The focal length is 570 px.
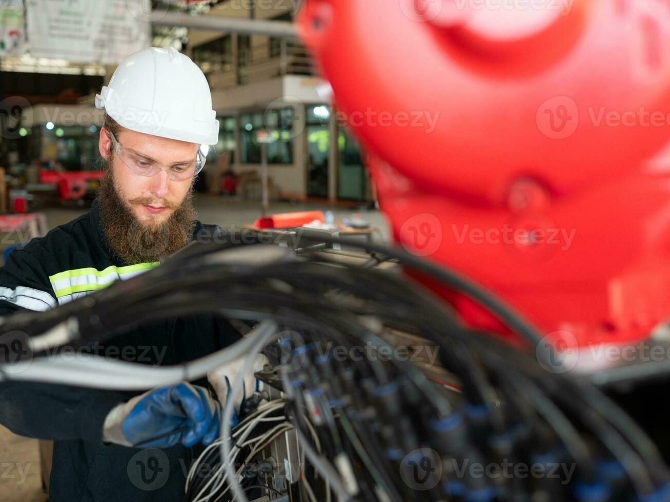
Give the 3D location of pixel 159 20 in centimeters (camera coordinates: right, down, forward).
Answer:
(-106, -139, 341)

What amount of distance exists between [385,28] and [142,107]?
0.96 metres

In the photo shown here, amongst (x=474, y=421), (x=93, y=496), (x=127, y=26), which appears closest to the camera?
(x=474, y=421)

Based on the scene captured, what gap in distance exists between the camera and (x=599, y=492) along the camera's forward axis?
40 centimetres

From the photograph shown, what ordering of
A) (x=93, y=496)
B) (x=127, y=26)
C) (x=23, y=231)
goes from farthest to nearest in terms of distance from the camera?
(x=23, y=231) → (x=127, y=26) → (x=93, y=496)

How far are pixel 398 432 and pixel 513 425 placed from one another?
0.11 meters

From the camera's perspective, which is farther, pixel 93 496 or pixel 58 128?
pixel 58 128

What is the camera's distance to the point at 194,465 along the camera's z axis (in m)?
1.03

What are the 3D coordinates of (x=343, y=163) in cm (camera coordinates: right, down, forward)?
(19, -203, 1318)

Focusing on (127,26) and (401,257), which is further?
(127,26)

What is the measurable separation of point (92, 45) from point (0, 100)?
28.6 ft

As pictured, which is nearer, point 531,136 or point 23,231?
point 531,136

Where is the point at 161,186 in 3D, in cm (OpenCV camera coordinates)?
(-44, -16, 145)

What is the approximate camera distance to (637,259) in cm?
57

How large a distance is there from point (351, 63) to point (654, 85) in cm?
27

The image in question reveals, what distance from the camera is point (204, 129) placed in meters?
1.39

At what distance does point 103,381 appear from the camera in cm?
58

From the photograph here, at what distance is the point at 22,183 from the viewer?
13.1 m

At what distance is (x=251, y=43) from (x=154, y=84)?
48.6 ft

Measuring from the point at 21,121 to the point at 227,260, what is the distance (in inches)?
815

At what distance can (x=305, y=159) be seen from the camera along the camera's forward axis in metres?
14.3

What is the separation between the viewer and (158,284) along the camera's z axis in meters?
0.53

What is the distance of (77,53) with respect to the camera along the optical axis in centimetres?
475
